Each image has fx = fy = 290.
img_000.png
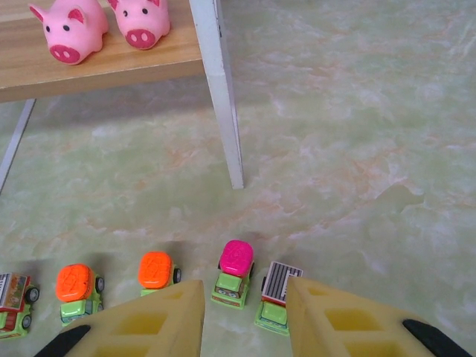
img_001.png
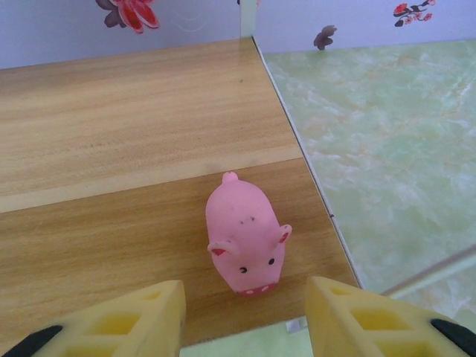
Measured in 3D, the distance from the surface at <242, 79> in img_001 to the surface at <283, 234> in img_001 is 5 in.
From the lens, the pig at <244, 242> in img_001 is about 4 in away.
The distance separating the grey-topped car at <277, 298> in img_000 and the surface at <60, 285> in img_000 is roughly 7 in.
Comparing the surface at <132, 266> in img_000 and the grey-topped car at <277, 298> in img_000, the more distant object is the surface at <132, 266> in img_000.
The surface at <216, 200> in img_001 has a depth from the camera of 5 in.
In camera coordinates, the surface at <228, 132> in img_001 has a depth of 7 in.
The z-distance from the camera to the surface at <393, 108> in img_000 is 14 in.
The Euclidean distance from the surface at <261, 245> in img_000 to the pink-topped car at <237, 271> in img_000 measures 2 in.
